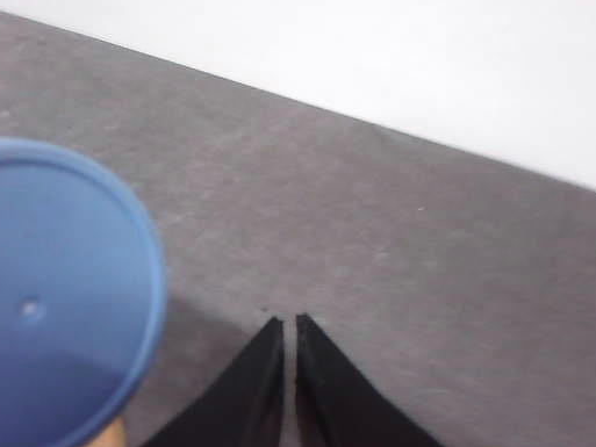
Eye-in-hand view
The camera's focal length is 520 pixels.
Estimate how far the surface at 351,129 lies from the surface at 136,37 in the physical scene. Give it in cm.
The distance is about 31.2 centimetres.
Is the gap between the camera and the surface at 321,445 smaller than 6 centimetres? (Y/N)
N
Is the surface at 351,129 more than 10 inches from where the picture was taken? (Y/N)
Y
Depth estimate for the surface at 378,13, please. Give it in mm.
The surface at 378,13 sits about 514 millimetres away.
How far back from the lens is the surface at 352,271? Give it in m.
It's 0.420 metres away.
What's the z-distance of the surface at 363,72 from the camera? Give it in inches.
About 22.1 inches from the camera.
